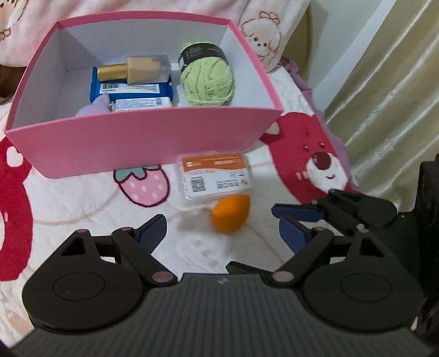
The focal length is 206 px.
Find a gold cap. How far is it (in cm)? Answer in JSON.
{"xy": [112, 72], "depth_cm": 23.2}
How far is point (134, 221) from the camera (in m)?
0.214
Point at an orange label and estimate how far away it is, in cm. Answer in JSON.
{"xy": [215, 179], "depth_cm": 24.1}
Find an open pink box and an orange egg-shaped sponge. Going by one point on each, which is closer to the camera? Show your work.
Open pink box: pixel (137, 143), depth ≈ 19.2 cm
Orange egg-shaped sponge: pixel (229, 214), depth ≈ 23.2 cm
Compare the depths: 19.2 < 23.2
Closer: open pink box
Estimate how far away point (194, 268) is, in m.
0.217
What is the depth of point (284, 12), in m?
0.295
